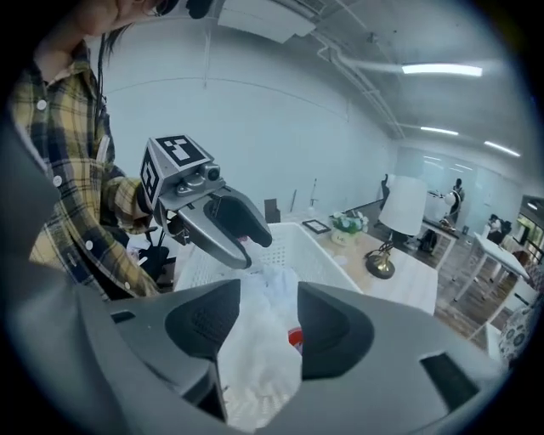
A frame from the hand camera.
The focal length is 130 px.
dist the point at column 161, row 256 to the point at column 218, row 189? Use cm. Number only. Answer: 123
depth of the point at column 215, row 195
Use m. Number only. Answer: 0.16
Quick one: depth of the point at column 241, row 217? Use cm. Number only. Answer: 18
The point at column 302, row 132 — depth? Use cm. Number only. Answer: 164
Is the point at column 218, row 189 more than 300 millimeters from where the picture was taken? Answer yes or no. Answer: no
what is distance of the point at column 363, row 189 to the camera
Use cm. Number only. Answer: 298
